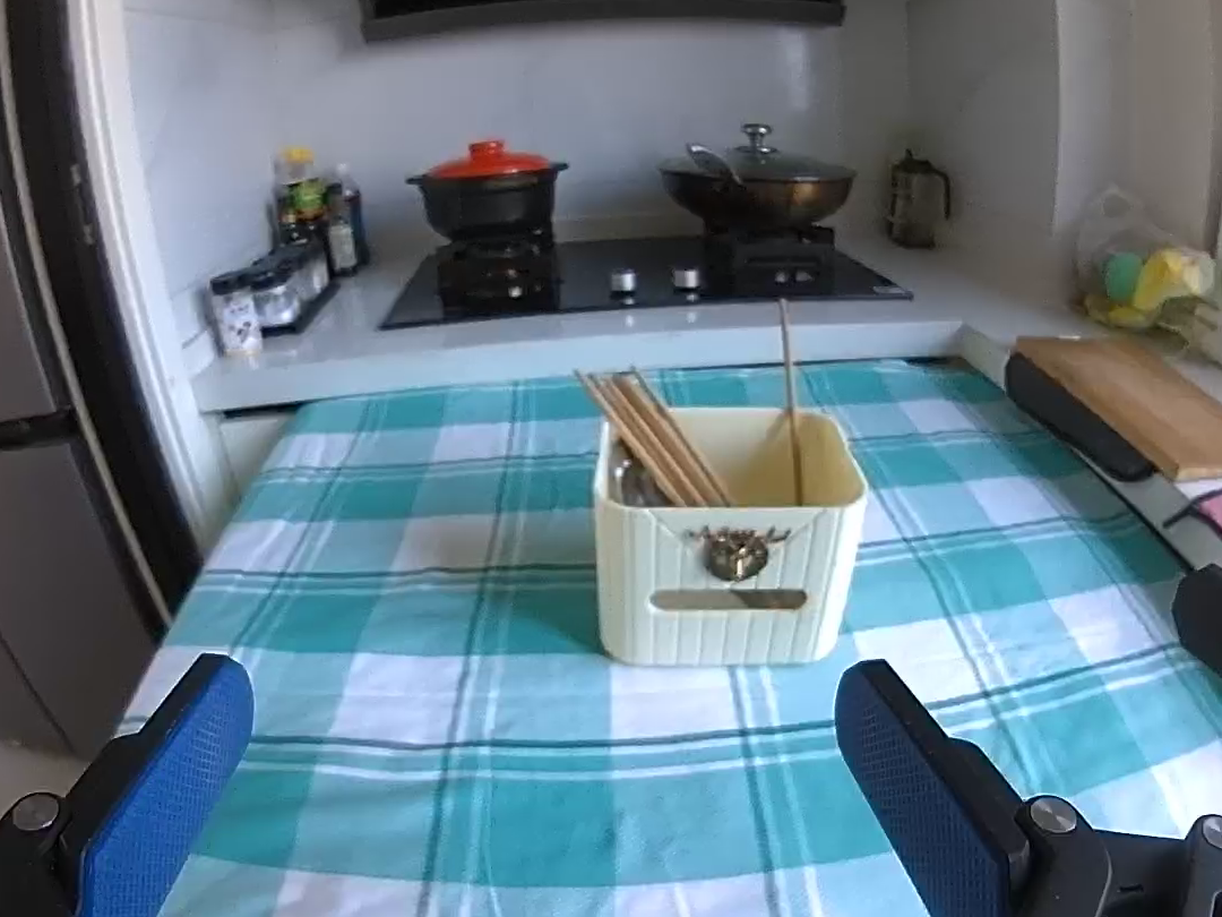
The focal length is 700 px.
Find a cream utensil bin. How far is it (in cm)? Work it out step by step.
Location: (668, 606)
Edge pixels: (595, 539), (860, 533)
Size in the image = sqrt((860 - 595)^2 + (539 - 533)^2) = 265 px
Actual size: about 15.8 cm
Depth = focal length * actual size / size in the image = 700 * 15.8 / 265 = 41.7 cm
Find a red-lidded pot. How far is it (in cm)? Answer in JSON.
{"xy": [485, 193], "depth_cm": 97.5}
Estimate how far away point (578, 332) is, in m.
0.848
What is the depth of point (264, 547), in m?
0.602
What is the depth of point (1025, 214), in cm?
88.7
